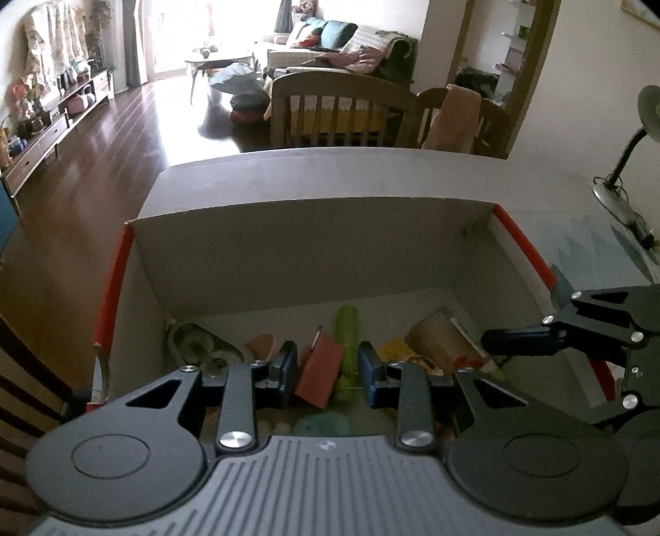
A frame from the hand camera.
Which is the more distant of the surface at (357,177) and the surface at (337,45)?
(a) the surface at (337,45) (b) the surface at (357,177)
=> a
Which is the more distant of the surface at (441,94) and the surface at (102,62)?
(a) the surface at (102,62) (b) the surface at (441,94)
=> a
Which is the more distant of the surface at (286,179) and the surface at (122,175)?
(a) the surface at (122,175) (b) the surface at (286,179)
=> a
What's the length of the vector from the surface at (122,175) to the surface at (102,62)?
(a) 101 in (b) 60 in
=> a
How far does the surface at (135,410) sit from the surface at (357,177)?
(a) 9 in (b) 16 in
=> b
